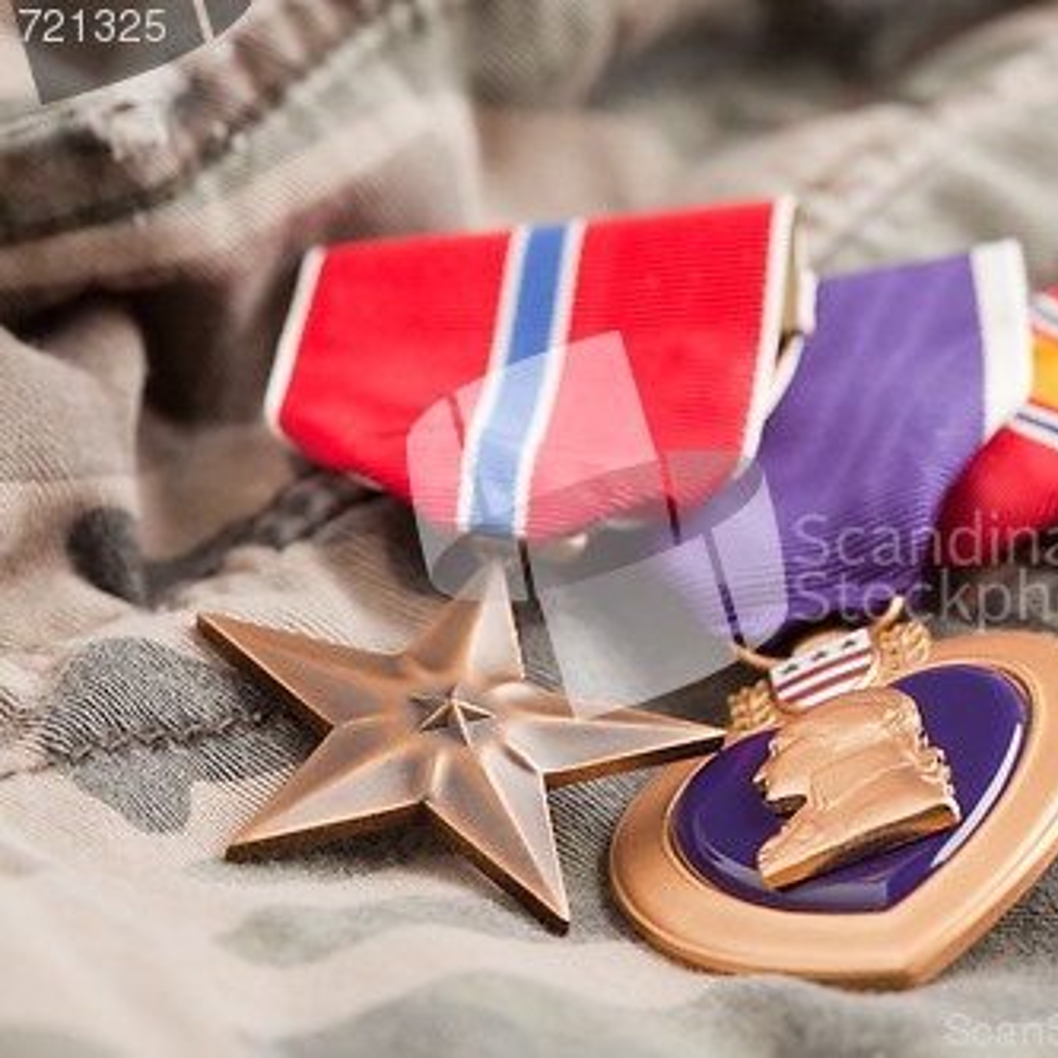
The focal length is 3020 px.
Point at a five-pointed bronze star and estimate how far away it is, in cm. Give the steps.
Pixel: (440, 741)
Opposite edges: (204, 633), (713, 748)
Size in pixels = √((713 − 204)² + (748 − 633)²) = 522 px
True size ≈ 3.4 cm
Distance from the camera = focal length × true size / size in pixels = 3020 × 3.4 / 522 = 19.7 cm
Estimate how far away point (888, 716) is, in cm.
19.9
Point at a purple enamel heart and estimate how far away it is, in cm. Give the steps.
Pixel: (881, 878)
Opposite edges: (694, 868), (1024, 729)
Size in pixels = √((1024 − 694)² + (868 − 729)²) = 358 px
True size ≈ 2.3 cm
Distance from the camera = focal length × true size / size in pixels = 3020 × 2.3 / 358 = 19.4 cm
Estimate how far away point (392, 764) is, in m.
0.198
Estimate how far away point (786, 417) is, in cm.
22.2
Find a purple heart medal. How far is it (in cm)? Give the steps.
Pixel: (868, 710)
Opposite edges: (824, 976), (938, 265)
Size in pixels = √((938 − 824)² + (976 − 265)²) = 720 px
True size ≈ 4.7 cm
Distance from the camera = focal length × true size / size in pixels = 3020 × 4.7 / 720 = 19.7 cm
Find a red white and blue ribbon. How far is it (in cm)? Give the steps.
Pixel: (529, 366)
Opposite edges: (268, 398), (802, 322)
Size in pixels = √((802 − 268)² + (398 − 322)²) = 539 px
True size ≈ 4.0 cm
Distance from the camera = focal length × true size / size in pixels = 3020 × 4.0 / 539 = 22.4 cm
